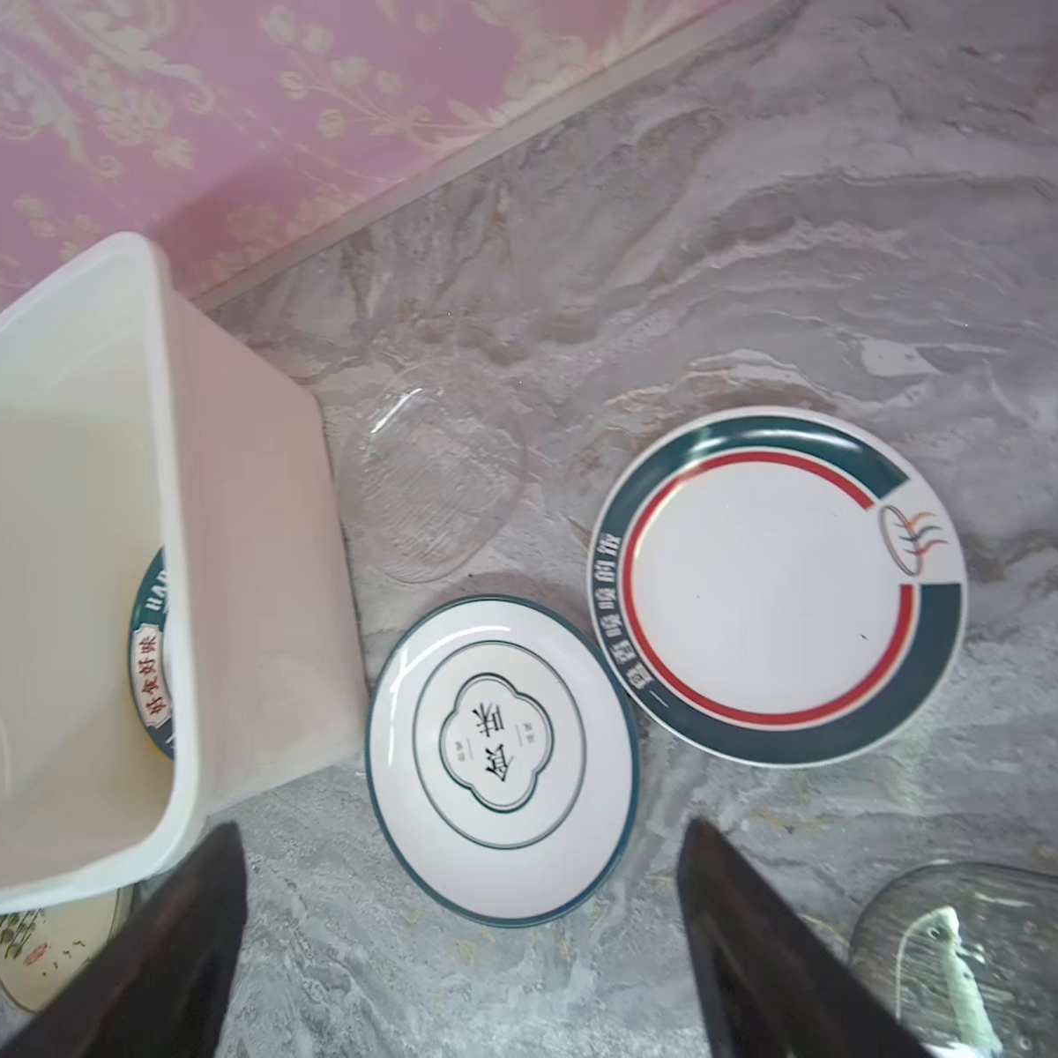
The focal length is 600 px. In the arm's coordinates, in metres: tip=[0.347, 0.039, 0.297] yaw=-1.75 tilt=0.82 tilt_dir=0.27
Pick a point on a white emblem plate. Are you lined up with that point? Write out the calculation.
White emblem plate: at (504, 761)
Where the gripper would land if lowered straight down: (661, 727)
Gap right in the image ≈ -0.096 m
Gap up in the image ≈ -0.020 m
Image right, in the arm's axes = (cos(yaw), sin(yaw)) = (cos(-1.75), sin(-1.75)) = (-0.178, -0.984)
Image up, in the arm's axes = (-sin(yaw), cos(yaw)) = (0.984, -0.178)
Move = gap right * image right + gap up * image up = -0.096 * (-0.178, -0.984) + (-0.020) * (0.984, -0.178) = (-0.003, 0.098) m
Goal = tip + move = (0.347, 0.039) + (-0.003, 0.098) = (0.344, 0.137) m
Distance to move = sqrt((-0.003)^2 + 0.098^2) = 0.098 m
Lined up (within 0.02 m)? 0.098 >= 0.02, so no
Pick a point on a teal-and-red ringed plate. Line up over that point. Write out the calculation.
Teal-and-red ringed plate: at (780, 587)
Where the gripper would land if lowered straight down: (661, 727)
Gap right in the image ≈ 0.070 m
Gap up in the image ≈ 0.072 m
Image right, in the arm's axes = (cos(yaw), sin(yaw)) = (cos(-1.75), sin(-1.75)) = (-0.178, -0.984)
Image up, in the arm's axes = (-sin(yaw), cos(yaw)) = (0.984, -0.178)
Move = gap right * image right + gap up * image up = 0.070 * (-0.178, -0.984) + 0.072 * (0.984, -0.178) = (0.058, -0.082) m
Goal = tip + move = (0.347, 0.039) + (0.058, -0.082) = (0.405, -0.043) m
Distance to move = sqrt(0.058^2 + (-0.082)^2) = 0.100 m
Lined up before the move (within 0.02 m)? 0.100 >= 0.02, so no
